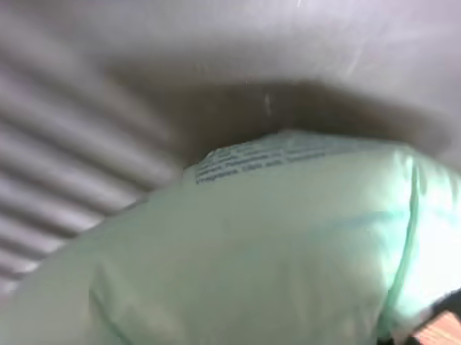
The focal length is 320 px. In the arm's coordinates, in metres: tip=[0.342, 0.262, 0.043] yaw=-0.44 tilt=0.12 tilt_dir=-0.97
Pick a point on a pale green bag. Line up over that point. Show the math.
Pale green bag: at (272, 248)
Where the gripper would land: (249, 186)
Error right in the image ≈ 0.002 m
Error up in the image ≈ 0.022 m (measured parallel to the ground, though from here the point appears below the landing spot)
Image right, in the arm's axes = (cos(yaw), sin(yaw)) = (cos(-0.44), sin(-0.44)) = (0.905, -0.426)
Image up, in the arm's axes = (-sin(yaw), cos(yaw)) = (0.426, 0.905)
Move = error right × image right + error up × image up = 0.002 × (0.905, -0.426) + 0.022 × (0.426, 0.905) = (0.011, 0.019) m
Goal = tip + move = (0.342, 0.262) + (0.011, 0.019) = (0.353, 0.281) m
Length of the move = √(0.011² + 0.019²) = 0.022 m
Already lined up (within 0.02 m)? 0.022 ≥ 0.02, so no
